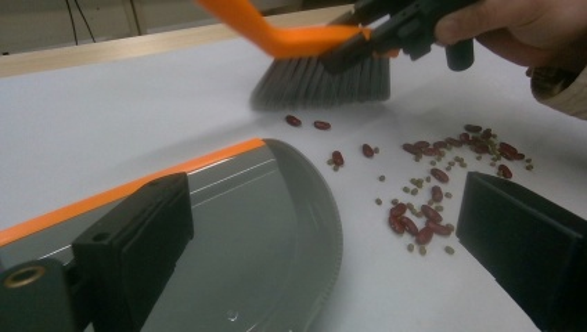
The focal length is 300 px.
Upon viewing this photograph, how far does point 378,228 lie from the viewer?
0.681 feet

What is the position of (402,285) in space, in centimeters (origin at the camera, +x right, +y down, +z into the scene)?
(6.5, 7.2, 18.1)

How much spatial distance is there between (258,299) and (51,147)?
196 millimetres

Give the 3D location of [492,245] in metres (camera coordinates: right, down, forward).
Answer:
(0.053, 0.021, 0.079)

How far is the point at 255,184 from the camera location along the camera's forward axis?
0.220m

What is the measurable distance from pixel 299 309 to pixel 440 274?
0.308 feet

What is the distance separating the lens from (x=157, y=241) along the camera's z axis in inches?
2.76

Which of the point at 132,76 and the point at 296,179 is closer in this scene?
the point at 296,179

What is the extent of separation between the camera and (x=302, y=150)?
25.6 cm

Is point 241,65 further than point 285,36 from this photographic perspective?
Yes

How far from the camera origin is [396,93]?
338mm

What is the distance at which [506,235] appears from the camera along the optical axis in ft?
0.246

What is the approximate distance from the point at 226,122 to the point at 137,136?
0.073 m

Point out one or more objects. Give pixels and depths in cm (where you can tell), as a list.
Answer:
- brush (319, 76)
- beans (431, 215): 21.9 cm
- dustpan (265, 223): 19.9 cm

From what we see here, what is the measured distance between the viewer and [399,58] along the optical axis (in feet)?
1.325

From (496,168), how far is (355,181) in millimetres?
136

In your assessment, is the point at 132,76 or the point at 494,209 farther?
the point at 132,76

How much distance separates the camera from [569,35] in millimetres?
219
